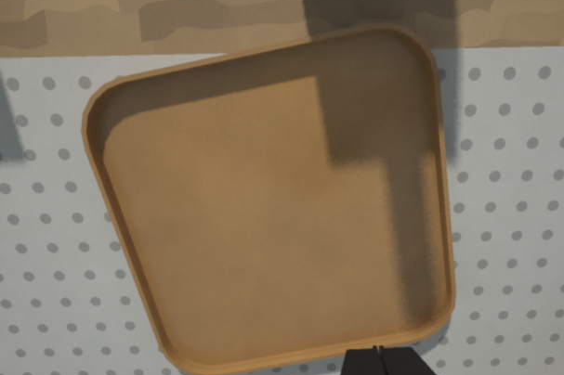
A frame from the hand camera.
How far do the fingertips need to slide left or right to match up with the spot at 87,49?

125 millimetres left

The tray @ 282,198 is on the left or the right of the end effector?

left

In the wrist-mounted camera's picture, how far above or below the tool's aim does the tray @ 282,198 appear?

24 millimetres up

